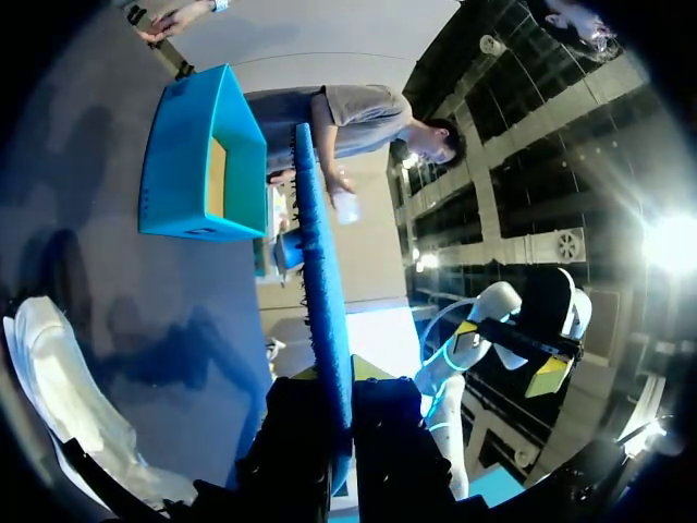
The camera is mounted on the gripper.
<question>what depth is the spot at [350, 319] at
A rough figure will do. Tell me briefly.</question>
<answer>In camera coordinates, the spot at [350, 319] has a depth of 2.09 m.</answer>
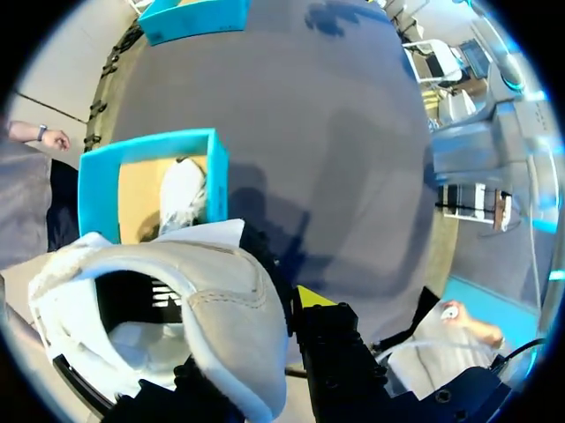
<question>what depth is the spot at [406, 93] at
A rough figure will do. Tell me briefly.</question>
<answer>In camera coordinates, the spot at [406, 93] has a depth of 0.42 m.</answer>
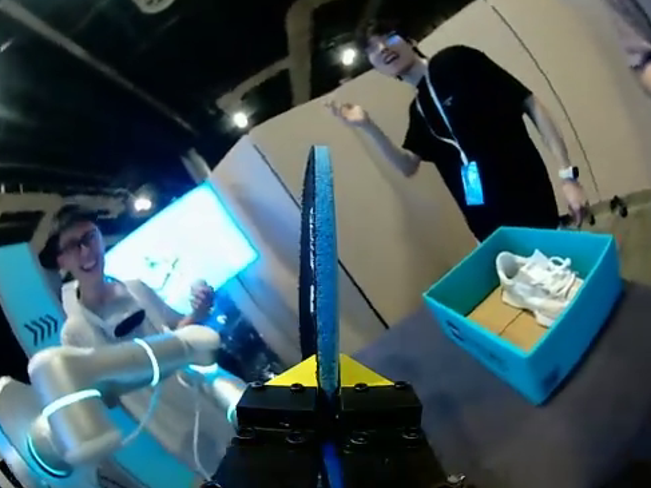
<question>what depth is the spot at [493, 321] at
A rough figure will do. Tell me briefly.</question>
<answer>In camera coordinates, the spot at [493, 321] has a depth of 0.57 m.</answer>
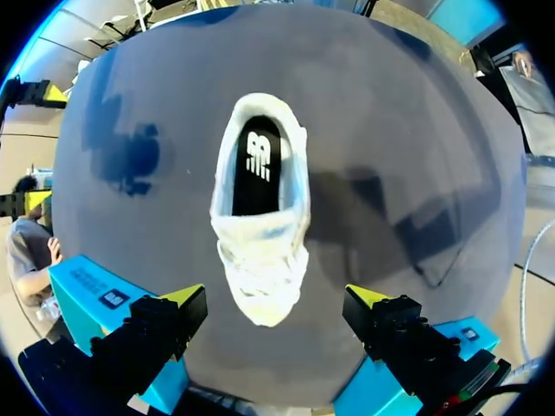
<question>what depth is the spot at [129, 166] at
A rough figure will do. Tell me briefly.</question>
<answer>In camera coordinates, the spot at [129, 166] has a depth of 0.28 m.</answer>
